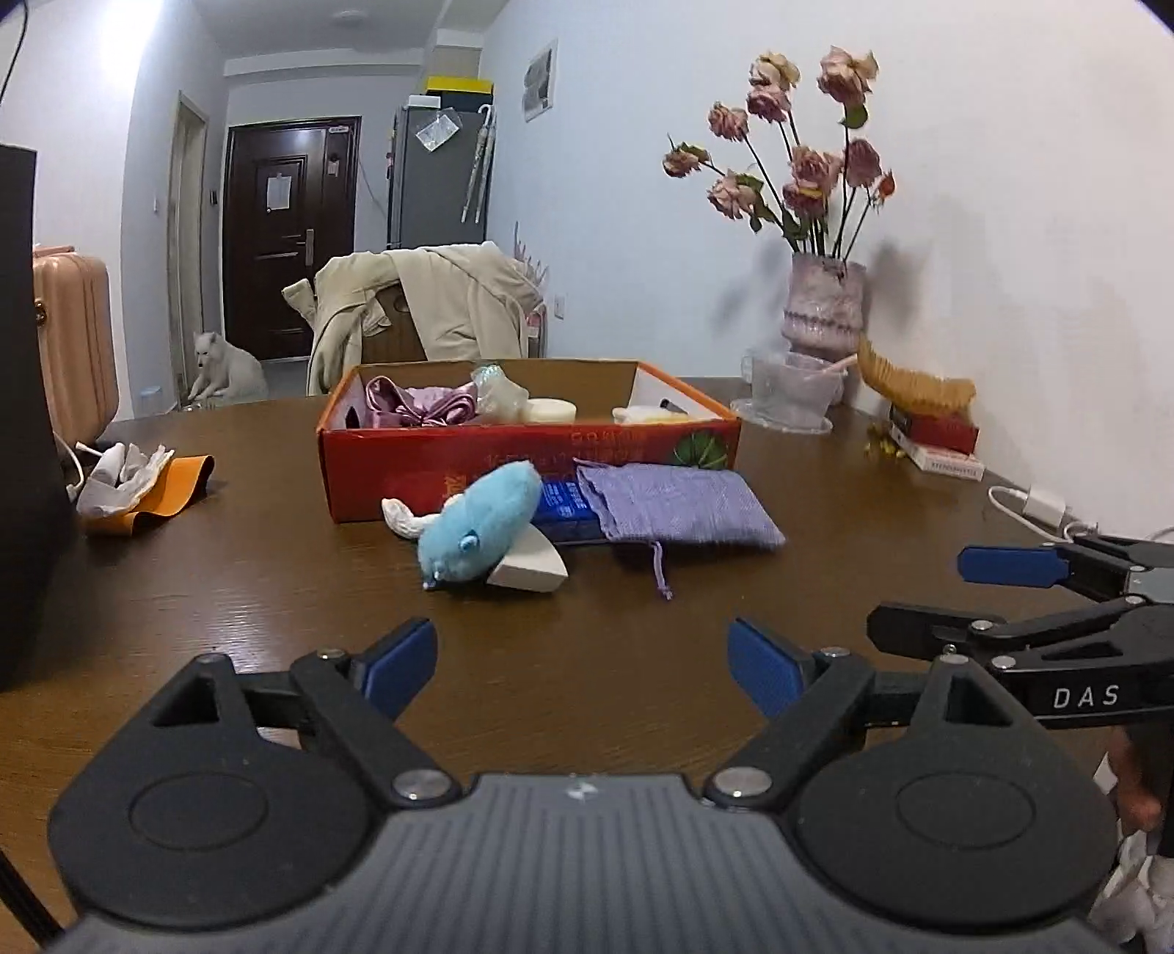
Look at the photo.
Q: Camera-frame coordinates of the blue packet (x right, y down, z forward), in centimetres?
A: (-1.3, 1.1, 36.5)
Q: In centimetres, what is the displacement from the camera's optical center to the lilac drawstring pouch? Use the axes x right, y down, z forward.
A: (6.1, 1.1, 35.5)
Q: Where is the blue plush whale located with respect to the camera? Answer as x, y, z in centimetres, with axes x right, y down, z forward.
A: (-5.6, 1.9, 28.8)
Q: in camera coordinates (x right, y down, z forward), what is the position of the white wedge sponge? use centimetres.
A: (-3.1, 4.3, 30.0)
